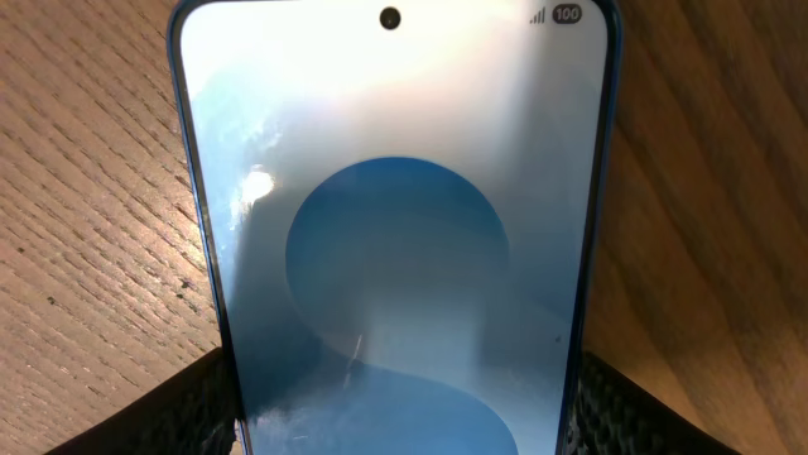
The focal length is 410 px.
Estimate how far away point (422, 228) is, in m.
0.077
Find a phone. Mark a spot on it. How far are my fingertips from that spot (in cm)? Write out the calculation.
Where the fingertips would meet: at (403, 373), depth ≈ 9.5 cm
Phone: at (397, 124), depth ≈ 7.1 cm
Ahead = object depth − fingertip depth = 7.1 − 9.5 = -2.4 cm
Right of the fingertips ≈ -0.1 cm
Down from the fingertips ≈ -5.2 cm
Straight-line distance = √(ahead² + right² + down²) = √((-2.4)² + (-0.1)² + (-5.2)²) = 5.7 cm
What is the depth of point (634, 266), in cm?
9.0
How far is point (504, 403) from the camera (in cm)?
8.8
